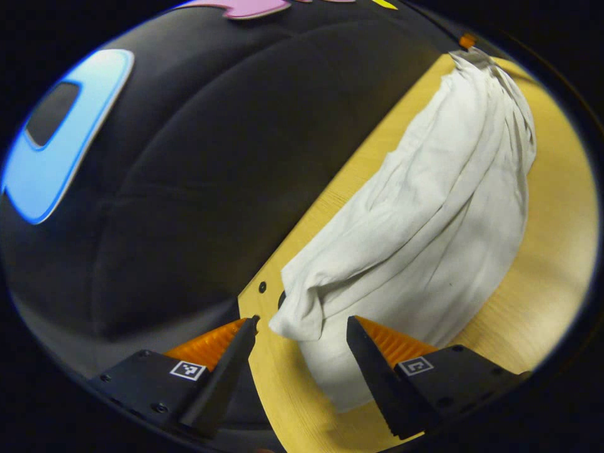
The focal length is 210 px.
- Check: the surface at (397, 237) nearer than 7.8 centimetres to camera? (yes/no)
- no
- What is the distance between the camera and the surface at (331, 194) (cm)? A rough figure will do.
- 31 centimetres from the camera.
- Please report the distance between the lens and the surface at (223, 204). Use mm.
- About 253 millimetres.
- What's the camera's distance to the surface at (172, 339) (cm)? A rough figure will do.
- 29 centimetres from the camera.
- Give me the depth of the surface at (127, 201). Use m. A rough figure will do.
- It's roughly 0.17 metres from the lens.
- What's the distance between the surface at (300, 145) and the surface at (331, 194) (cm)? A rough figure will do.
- Somewhere around 10 centimetres.
